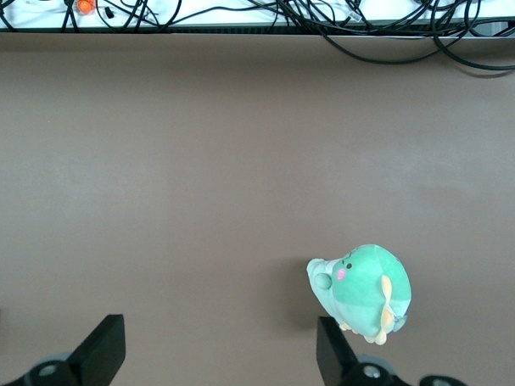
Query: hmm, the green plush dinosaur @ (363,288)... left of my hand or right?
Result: Right, judging by the image.
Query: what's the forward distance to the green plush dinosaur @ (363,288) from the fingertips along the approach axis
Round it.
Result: Still 0.25m.
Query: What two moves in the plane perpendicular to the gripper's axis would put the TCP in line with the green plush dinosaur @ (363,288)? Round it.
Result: It's 0.17m right and 0.08m down.
